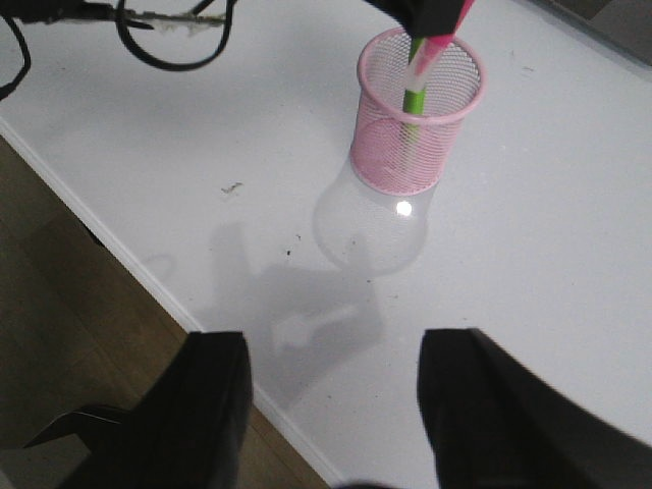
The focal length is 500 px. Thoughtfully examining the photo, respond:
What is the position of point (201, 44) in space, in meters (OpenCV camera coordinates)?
(-0.118, -0.182, 0.488)

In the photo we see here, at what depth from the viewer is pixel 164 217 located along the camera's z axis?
39.7 centimetres

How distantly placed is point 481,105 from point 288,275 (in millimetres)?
247

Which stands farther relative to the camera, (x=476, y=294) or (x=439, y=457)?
(x=476, y=294)

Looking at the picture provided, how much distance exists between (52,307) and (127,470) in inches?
49.50

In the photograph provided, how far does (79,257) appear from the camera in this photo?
1.234 m

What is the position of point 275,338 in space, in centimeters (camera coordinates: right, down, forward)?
(-3.3, 7.5, 35.6)

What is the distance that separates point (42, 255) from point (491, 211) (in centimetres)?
116.0

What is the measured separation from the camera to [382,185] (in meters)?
0.410

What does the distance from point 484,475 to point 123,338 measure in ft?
3.909

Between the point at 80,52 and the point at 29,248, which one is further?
the point at 29,248

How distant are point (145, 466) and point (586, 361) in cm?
36.0

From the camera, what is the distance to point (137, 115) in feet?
1.453

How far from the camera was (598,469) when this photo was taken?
0.068 metres

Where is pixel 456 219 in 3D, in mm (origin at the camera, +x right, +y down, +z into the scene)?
(109, -11, 410)

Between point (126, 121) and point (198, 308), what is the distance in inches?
7.37

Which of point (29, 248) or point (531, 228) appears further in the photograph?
point (29, 248)

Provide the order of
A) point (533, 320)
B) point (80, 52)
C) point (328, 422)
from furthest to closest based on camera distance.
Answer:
point (80, 52)
point (533, 320)
point (328, 422)

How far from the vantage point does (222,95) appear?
459mm

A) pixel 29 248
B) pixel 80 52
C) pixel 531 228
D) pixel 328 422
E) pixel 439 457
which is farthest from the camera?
pixel 29 248

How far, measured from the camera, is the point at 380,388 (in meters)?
0.343

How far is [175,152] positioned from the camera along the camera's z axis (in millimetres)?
427

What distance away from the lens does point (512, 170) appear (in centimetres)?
43.6
